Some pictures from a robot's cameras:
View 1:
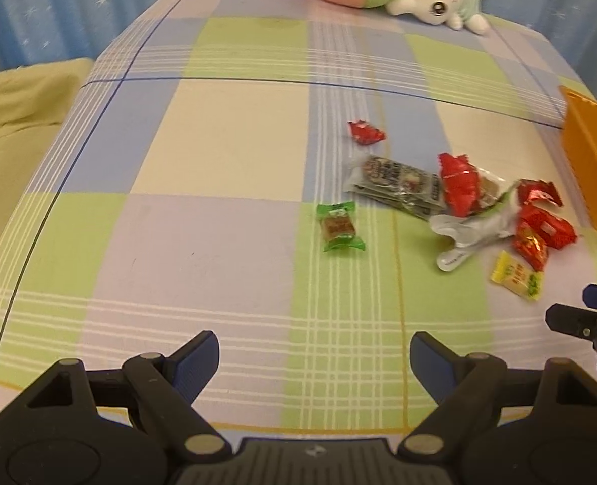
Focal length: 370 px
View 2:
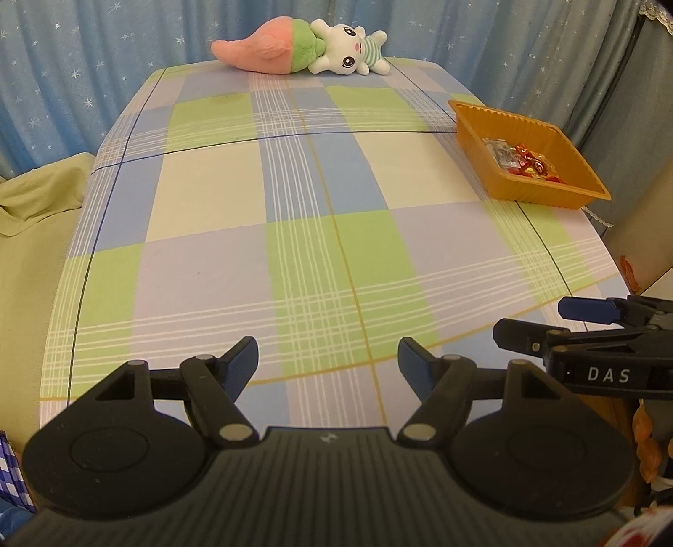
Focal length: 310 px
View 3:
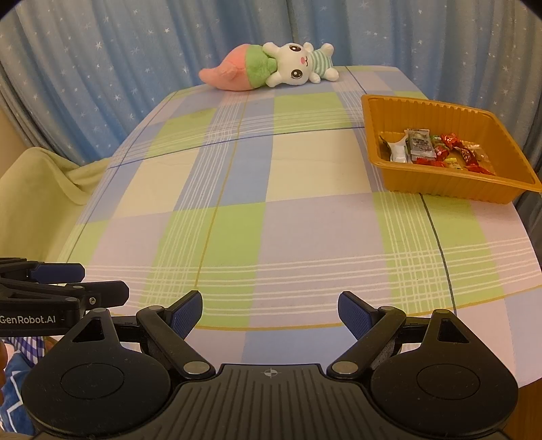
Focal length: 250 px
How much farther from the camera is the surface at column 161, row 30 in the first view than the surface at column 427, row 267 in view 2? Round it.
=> 5 inches
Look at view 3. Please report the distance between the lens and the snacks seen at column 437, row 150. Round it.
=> 12 inches
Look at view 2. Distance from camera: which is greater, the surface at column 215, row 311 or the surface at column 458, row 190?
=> the surface at column 458, row 190
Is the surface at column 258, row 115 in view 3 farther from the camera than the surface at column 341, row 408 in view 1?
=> yes
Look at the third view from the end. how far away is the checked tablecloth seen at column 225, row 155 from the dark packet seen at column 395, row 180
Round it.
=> 6 inches
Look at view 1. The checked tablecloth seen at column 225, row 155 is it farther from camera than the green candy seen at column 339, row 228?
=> yes
